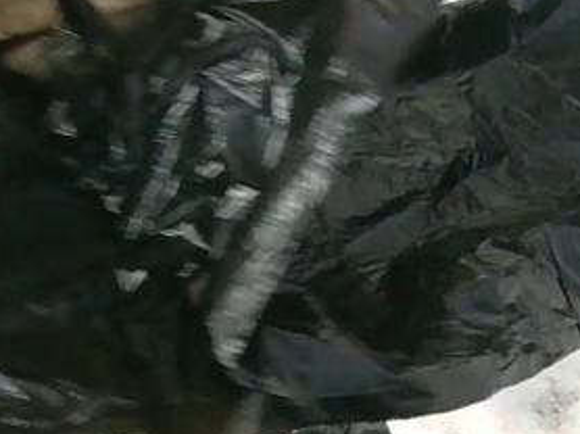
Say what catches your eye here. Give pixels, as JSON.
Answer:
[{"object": "trash bag", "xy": [336, 165]}]

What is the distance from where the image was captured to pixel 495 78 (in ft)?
0.81

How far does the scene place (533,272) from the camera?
0.23m

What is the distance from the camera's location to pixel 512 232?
23.7 centimetres

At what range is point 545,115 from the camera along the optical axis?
0.24m

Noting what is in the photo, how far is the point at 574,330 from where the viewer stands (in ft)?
0.77

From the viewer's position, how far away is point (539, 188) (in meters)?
0.24
